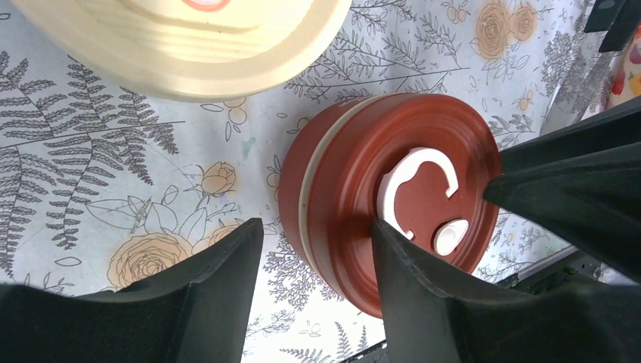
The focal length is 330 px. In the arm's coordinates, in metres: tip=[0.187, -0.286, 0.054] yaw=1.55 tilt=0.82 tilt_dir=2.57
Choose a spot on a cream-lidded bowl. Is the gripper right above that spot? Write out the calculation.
Cream-lidded bowl: pixel (210, 51)
Spot straight below the gripper: (317, 226)
Offset right in the picture ≈ -0.044 m
Offset up in the picture ≈ 0.070 m
Picture right, in the arm's axes = (cos(yaw), sin(yaw)) = (cos(1.55), sin(1.55)) = (0.021, 1.000)
Picture up, in the arm's axes = (-sin(yaw), cos(yaw)) = (-1.000, 0.021)
Move = offset right × picture right + offset up × picture up = -0.044 × (0.021, 1.000) + 0.070 × (-1.000, 0.021) = (-0.071, -0.043) m
Target = tip + move = (0.187, -0.286) + (-0.071, -0.043) = (0.116, -0.329) m
Distance to move = √((-0.071)² + (-0.043)²) = 0.083 m
Lined up (within 0.02 m)? 0.083 ≥ 0.02, so no
